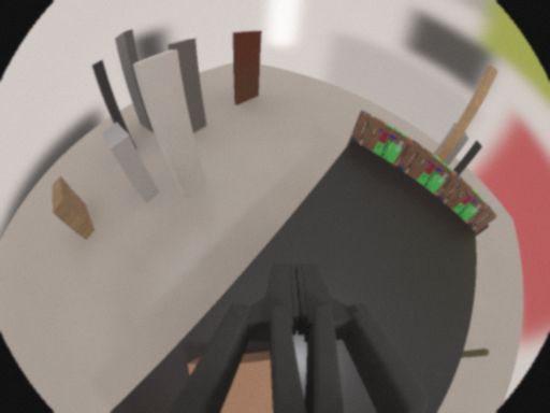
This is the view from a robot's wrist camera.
pixel (x=83, y=186) camera distance:
1.52 m
pixel (x=159, y=259) observed depth:
1.22 m
distance from camera to pixel (x=175, y=244):
1.30 m
